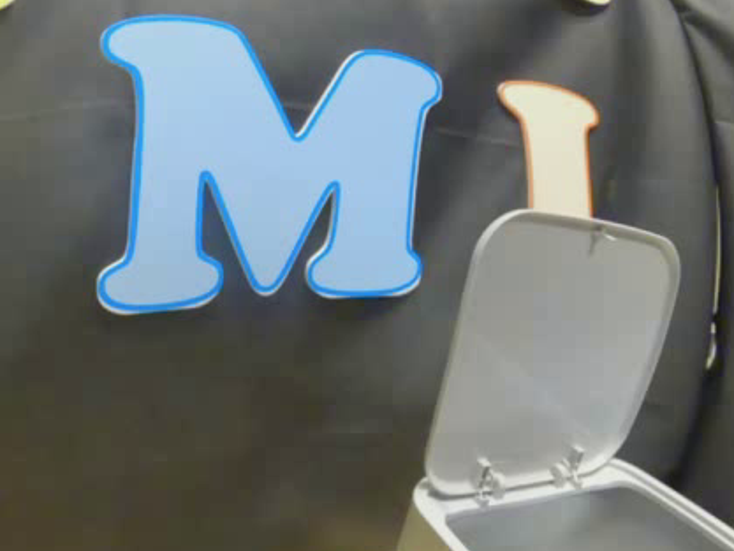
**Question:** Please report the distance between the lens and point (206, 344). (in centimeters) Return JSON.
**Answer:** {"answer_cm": 52.9}

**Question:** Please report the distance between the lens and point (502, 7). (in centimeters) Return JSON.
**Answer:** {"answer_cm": 67.1}

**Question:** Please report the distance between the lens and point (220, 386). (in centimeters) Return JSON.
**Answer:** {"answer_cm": 54.0}

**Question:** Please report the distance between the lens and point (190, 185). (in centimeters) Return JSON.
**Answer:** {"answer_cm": 50.4}

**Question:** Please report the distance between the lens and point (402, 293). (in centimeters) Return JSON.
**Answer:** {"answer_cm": 62.3}

